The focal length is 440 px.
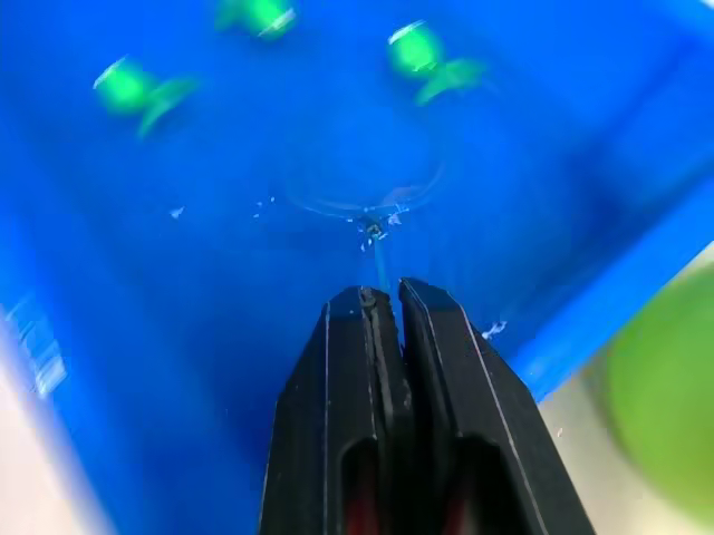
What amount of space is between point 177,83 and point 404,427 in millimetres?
165

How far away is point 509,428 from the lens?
57 millimetres

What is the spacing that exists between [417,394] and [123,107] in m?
0.158

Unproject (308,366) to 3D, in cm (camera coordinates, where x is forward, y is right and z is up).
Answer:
(6.6, -0.7, -1.5)

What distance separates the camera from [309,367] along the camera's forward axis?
6.6 centimetres

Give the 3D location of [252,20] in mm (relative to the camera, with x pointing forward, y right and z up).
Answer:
(187, -45, 105)

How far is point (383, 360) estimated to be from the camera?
0.220 feet

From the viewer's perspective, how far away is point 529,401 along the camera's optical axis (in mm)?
61

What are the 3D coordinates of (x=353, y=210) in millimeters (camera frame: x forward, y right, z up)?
(159, -2, 20)

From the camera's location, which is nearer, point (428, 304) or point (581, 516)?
point (581, 516)

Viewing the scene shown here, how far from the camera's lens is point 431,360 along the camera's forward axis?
0.064 metres

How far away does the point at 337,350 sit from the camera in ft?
0.219

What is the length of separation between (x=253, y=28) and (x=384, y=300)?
0.523ft

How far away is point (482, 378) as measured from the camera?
0.203 feet

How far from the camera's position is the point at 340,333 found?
7.0 cm

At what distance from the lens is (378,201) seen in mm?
162

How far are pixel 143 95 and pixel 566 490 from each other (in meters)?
0.182

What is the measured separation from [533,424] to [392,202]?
11.4 centimetres

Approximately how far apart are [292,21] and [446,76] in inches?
2.83
